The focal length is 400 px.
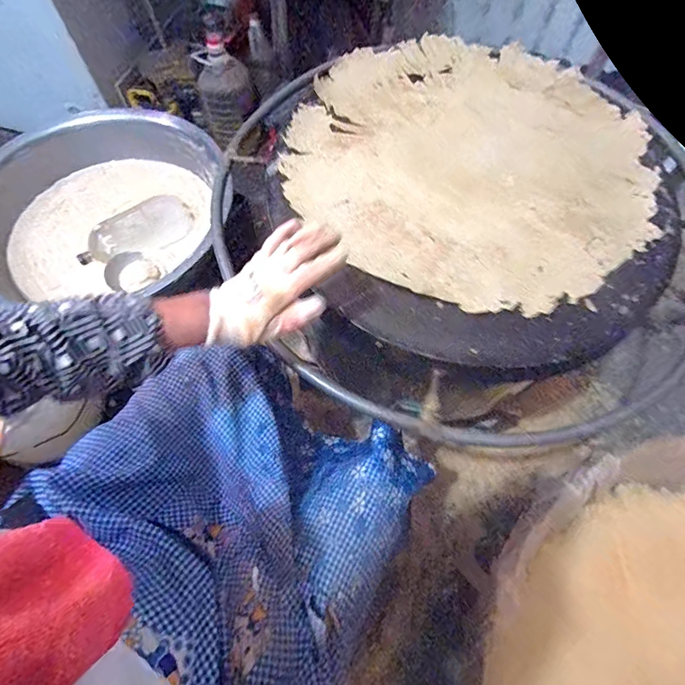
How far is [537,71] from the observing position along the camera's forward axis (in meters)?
0.751

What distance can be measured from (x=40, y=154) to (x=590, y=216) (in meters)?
1.081

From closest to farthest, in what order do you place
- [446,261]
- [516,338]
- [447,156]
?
1. [516,338]
2. [446,261]
3. [447,156]

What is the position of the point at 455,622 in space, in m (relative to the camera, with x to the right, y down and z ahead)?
(0.235, 0.582, 0.841)

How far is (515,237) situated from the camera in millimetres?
603

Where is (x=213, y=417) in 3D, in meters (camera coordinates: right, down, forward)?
(-0.171, 0.099, 0.537)

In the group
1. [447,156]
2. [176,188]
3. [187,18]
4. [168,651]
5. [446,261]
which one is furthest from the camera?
[187,18]

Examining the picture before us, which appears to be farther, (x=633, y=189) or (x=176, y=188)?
(x=176, y=188)

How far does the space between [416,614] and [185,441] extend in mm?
673

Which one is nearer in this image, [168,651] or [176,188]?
[168,651]

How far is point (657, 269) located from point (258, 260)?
55.9 cm

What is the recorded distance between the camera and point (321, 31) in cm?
119.4

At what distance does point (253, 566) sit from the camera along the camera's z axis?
0.432 metres

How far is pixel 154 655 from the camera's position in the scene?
0.327 metres

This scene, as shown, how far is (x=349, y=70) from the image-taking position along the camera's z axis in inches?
28.86

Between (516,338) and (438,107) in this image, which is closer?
(516,338)

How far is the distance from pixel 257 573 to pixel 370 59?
84.5cm

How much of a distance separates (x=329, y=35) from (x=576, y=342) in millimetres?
1194

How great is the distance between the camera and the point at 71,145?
0.892 metres

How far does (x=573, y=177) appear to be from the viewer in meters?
0.646

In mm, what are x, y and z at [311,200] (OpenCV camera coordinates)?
(-47, -214, 609)

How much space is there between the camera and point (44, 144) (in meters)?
0.865

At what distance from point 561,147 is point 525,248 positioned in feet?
0.719
